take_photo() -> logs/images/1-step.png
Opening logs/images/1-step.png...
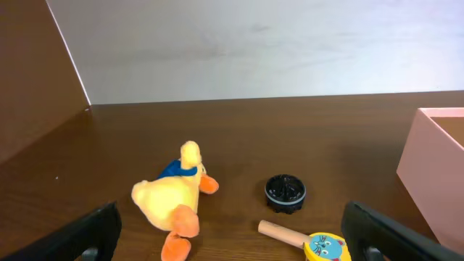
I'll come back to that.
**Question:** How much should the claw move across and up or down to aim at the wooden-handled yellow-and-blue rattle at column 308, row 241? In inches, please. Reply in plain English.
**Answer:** Slide 3.1 inches to the right and 5.5 inches down.

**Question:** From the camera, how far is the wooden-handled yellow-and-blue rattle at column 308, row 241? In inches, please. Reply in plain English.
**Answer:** 9.6 inches or so.

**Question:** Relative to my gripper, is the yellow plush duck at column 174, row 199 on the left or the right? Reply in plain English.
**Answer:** I'm going with left.

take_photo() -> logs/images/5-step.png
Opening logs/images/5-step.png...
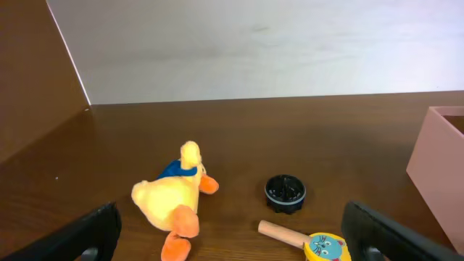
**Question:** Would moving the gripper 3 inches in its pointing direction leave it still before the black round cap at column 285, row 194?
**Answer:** Yes

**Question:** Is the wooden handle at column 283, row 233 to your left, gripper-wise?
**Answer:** No

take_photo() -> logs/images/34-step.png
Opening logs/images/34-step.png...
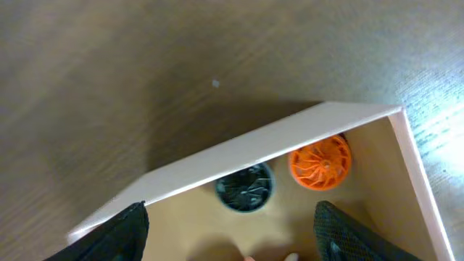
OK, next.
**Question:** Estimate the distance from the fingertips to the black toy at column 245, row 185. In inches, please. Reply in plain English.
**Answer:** About 4.2 inches.

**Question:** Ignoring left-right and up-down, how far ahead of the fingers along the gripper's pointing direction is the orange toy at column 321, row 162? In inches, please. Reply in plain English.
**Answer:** 3.7 inches in the pointing direction.

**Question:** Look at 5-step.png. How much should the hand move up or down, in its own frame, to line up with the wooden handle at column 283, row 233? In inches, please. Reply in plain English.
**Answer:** It's 5.7 inches down.

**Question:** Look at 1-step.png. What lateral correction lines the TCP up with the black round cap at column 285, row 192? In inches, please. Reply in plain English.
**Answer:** Roughly 2.7 inches to the right for the black round cap at column 285, row 192.

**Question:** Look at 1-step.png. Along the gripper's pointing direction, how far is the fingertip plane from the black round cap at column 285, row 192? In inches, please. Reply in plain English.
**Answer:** Looks like 6.6 inches.

